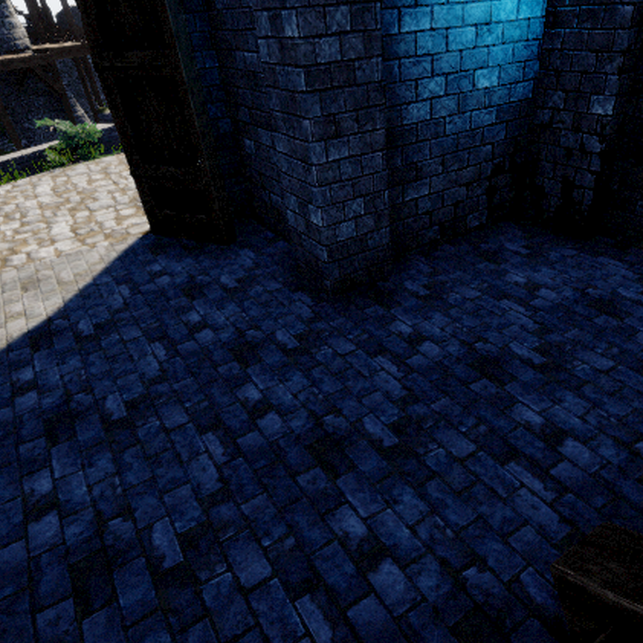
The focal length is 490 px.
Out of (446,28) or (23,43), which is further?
(23,43)

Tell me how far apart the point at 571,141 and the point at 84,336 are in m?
5.52

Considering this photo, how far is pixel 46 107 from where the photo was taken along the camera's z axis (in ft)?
91.3

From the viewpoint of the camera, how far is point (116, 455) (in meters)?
3.53

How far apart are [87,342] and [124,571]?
2.72 meters

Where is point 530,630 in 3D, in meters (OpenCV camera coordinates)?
(0.99, 1.47, 2.12)

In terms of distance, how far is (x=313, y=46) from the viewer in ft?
13.3

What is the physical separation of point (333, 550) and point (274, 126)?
3874mm

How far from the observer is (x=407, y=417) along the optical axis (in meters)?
3.46

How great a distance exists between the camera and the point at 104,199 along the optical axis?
360 inches

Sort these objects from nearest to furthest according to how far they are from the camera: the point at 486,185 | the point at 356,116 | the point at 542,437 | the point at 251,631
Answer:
the point at 251,631 → the point at 542,437 → the point at 356,116 → the point at 486,185

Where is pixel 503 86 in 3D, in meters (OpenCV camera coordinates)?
(2.04, -2.59, 5.46)

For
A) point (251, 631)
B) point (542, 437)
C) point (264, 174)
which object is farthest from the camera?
point (264, 174)

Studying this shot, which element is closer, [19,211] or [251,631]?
[251,631]

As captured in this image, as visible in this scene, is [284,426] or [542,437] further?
[284,426]

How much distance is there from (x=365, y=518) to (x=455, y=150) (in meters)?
4.28

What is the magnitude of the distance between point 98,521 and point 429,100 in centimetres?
472

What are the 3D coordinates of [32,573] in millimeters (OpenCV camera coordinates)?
(-1595, 1419, 2811)

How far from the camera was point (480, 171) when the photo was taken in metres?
5.81

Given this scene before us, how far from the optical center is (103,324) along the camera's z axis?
205 inches

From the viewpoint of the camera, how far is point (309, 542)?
8.87 feet

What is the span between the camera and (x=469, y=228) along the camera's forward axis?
6103mm

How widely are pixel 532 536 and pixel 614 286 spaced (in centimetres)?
317
